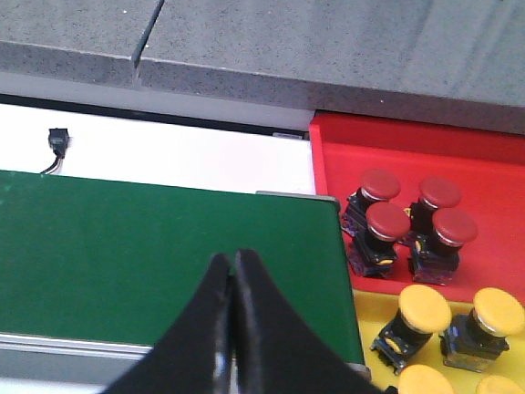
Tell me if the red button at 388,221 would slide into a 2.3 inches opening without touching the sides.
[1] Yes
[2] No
[1]
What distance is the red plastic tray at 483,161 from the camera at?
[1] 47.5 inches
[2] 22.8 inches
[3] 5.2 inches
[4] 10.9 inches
[2]
